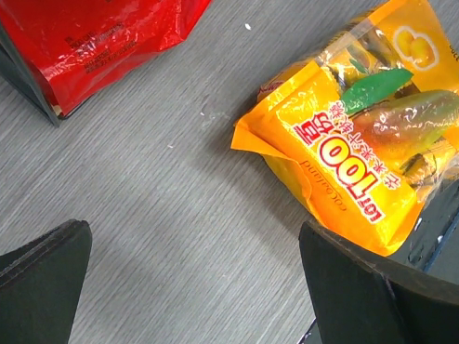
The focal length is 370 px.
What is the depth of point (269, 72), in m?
0.288
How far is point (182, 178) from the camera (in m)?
0.265
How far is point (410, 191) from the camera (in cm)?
23.8
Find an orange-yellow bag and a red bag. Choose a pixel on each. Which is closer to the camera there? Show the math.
Orange-yellow bag: at (372, 122), depth ≈ 23.6 cm
Red bag: at (86, 19), depth ≈ 18.5 cm
Depths: 18.5 < 23.6
Closer: red bag
